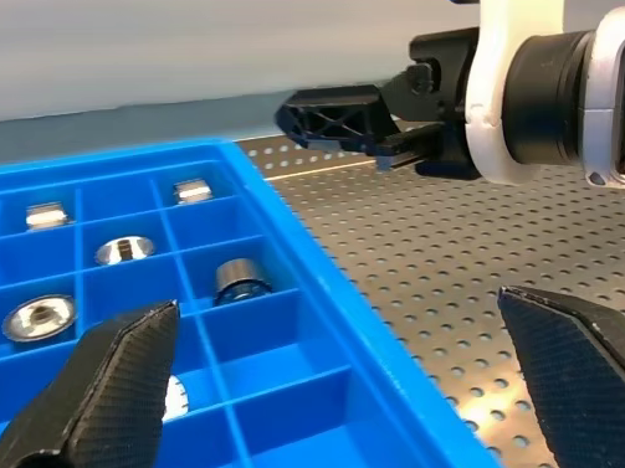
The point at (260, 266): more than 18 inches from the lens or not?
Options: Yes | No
No
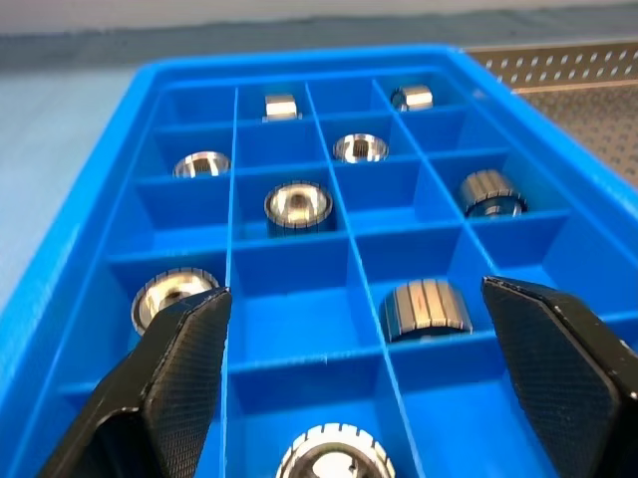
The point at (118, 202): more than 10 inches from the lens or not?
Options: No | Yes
No
